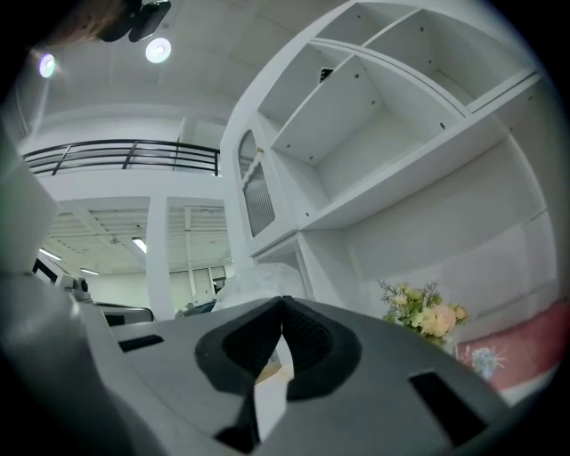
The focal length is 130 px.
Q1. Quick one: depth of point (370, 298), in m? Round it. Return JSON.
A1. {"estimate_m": 0.40}

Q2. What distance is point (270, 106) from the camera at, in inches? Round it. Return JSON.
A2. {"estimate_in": 20}

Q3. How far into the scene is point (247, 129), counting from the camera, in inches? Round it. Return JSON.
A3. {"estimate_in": 22}

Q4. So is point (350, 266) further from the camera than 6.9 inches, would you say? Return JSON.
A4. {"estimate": true}

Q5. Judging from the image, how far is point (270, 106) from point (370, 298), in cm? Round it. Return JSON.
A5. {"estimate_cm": 91}

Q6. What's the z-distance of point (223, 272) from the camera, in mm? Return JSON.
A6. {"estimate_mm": 5445}

